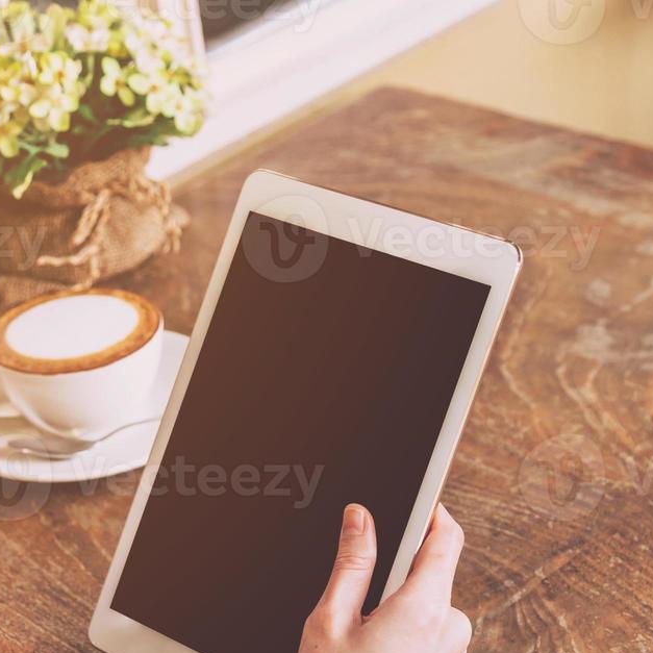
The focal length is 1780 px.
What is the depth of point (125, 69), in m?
1.123
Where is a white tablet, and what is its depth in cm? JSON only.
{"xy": [298, 436], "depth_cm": 87.1}
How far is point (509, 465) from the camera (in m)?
0.984
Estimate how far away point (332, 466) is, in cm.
86.2
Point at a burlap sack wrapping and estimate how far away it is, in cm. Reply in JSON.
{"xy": [79, 227], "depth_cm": 113.1}
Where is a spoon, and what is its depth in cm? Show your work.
Pixel: (64, 443)
Endpoints: (7, 447), (158, 420)
Apparent span = sqrt((158 - 7)**2 + (447 - 420)**2) = 153 px
Actual span ~ 8.7 cm
Depth = focal length * actual span / apparent span = 1780 * 8.7 / 153 = 101.2 cm
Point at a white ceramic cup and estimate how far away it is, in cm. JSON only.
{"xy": [73, 362], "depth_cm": 96.6}
